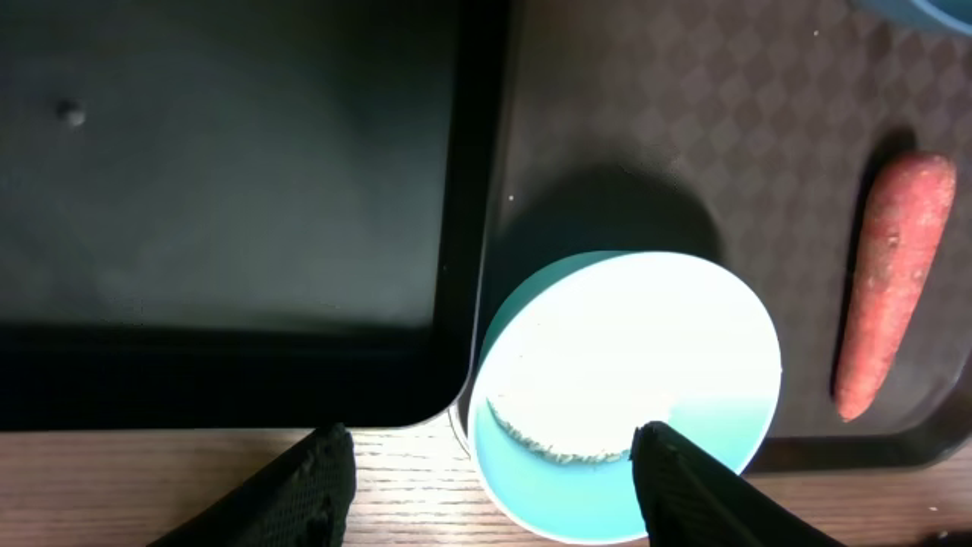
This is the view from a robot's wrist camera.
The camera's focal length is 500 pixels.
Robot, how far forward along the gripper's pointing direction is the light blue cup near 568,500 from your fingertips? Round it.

Approx. 7 cm

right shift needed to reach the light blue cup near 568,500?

Yes

